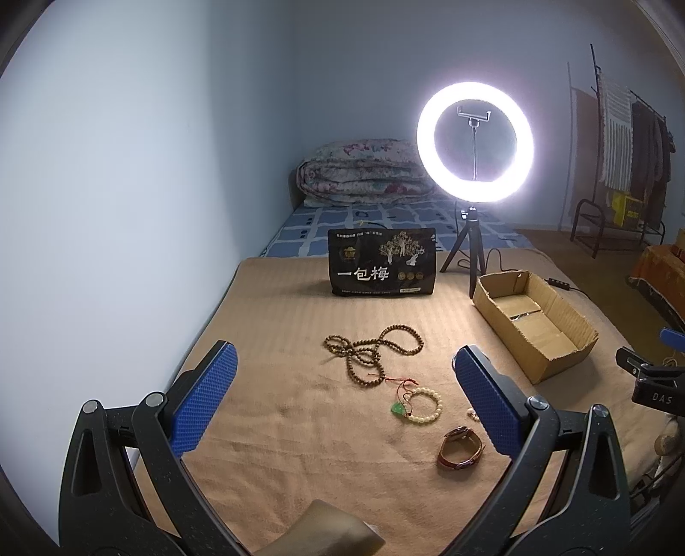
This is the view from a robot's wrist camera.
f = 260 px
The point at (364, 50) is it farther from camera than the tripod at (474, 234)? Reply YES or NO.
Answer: YES
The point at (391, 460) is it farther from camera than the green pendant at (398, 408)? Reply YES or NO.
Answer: NO
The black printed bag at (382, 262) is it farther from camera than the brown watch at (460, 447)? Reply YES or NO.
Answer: YES
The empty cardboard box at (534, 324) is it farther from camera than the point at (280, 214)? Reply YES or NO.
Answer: NO
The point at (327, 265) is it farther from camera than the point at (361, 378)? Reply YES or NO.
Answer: YES
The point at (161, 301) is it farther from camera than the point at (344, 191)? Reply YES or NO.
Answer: NO
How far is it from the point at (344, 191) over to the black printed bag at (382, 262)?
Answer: 80.5 centimetres
